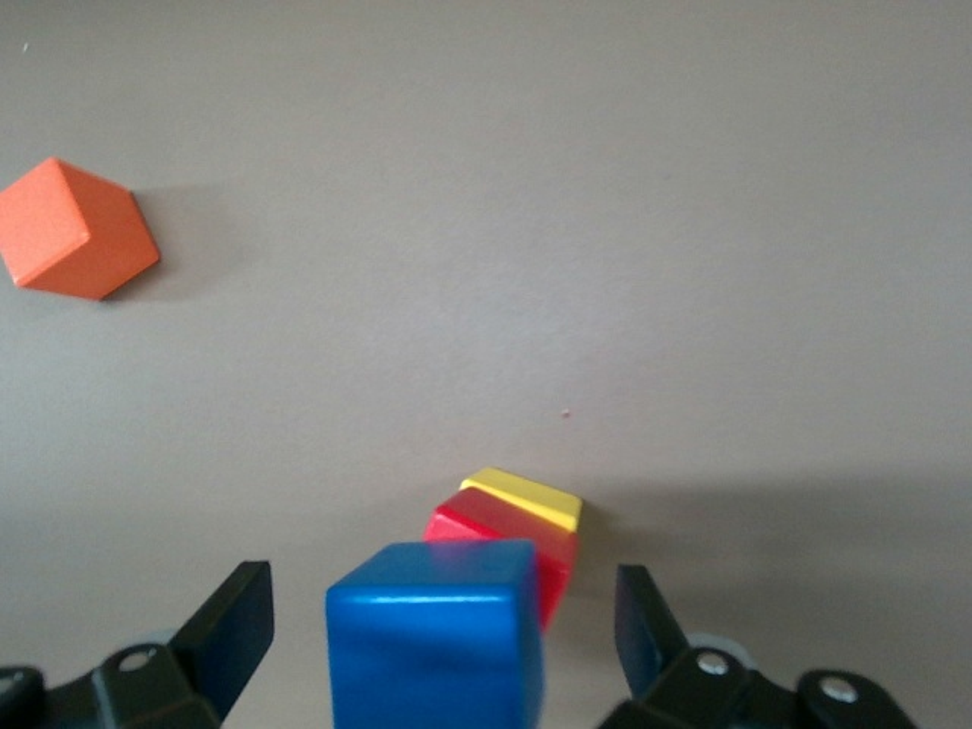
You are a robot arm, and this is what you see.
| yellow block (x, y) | (x=523, y=497) |
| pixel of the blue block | (x=436, y=631) |
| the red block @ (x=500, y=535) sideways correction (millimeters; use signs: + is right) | +15 |
